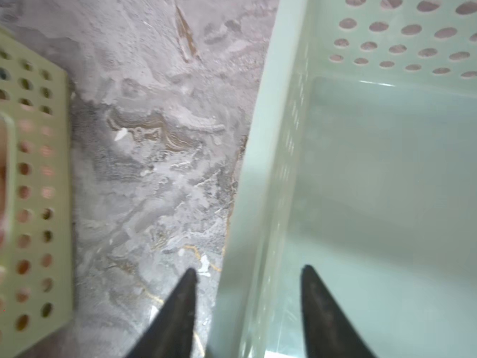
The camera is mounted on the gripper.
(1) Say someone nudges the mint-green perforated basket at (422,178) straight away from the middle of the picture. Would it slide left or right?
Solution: right
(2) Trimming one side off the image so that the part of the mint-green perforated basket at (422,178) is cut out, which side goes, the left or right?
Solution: right
